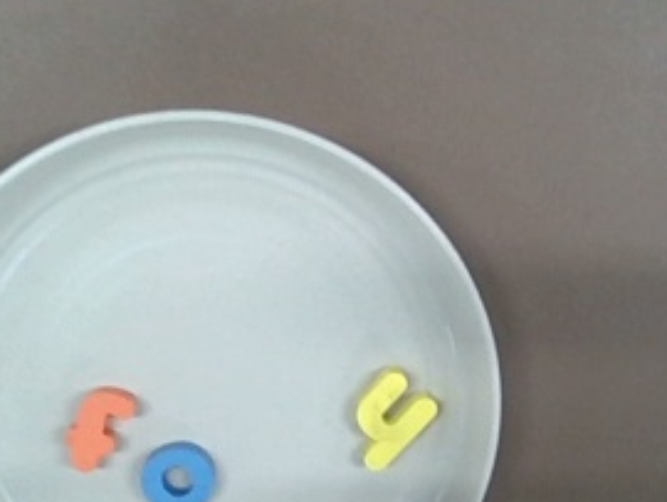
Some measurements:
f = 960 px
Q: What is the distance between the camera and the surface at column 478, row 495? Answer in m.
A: 0.323 m
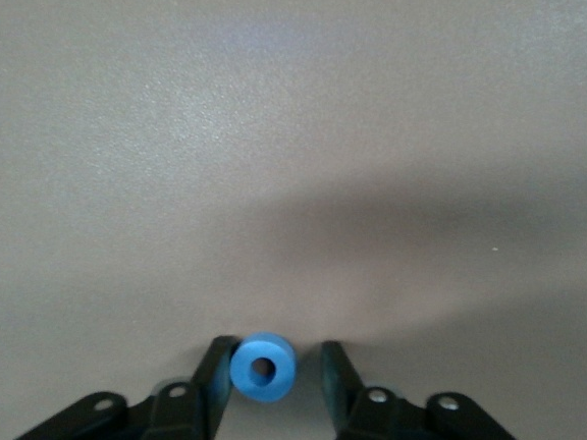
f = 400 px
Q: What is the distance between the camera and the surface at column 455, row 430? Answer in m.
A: 0.097 m
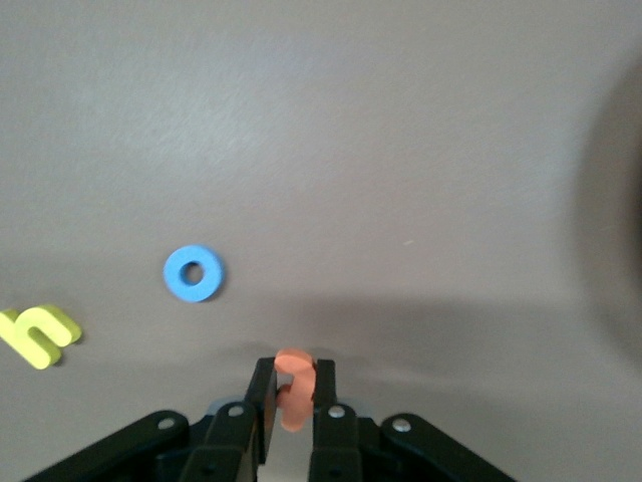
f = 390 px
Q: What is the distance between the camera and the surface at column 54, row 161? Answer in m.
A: 0.179 m
